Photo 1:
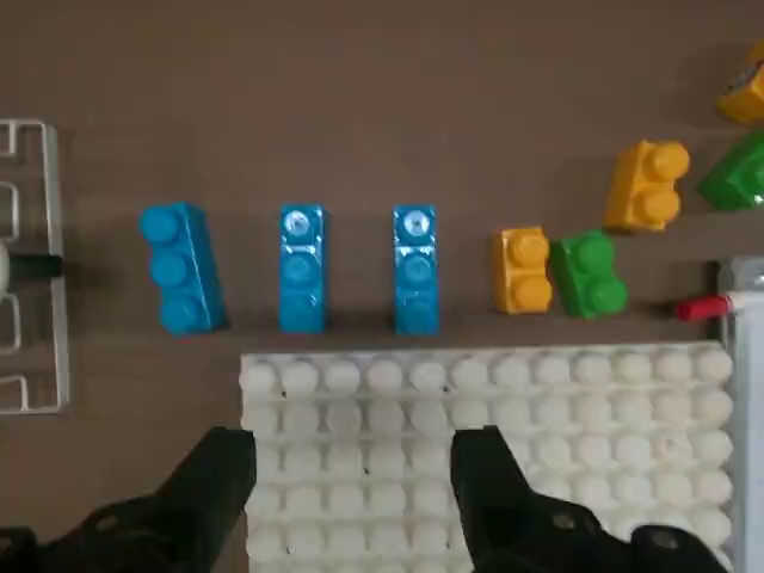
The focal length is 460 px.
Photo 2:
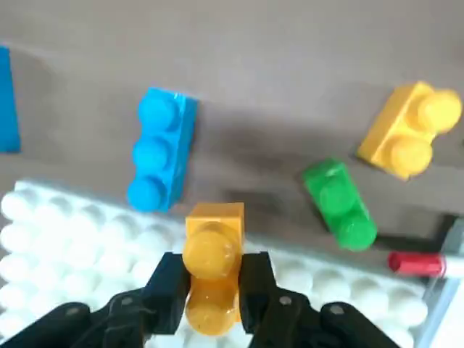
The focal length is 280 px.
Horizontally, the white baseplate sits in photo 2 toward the left.
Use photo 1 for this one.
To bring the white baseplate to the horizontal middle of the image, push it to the left.
